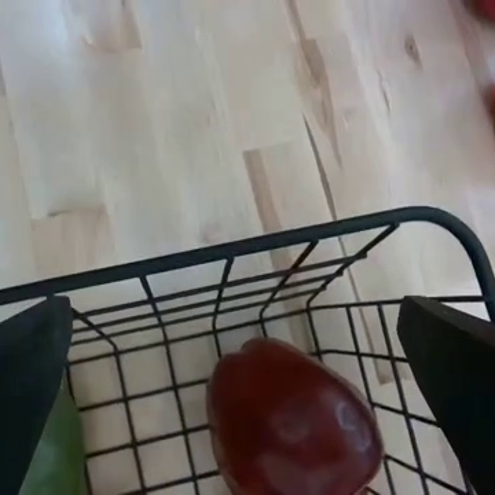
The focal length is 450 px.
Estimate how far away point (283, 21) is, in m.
0.288
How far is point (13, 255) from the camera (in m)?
0.257
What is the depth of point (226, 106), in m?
0.278
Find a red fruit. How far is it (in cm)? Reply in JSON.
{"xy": [296, 435], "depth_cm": 17.8}
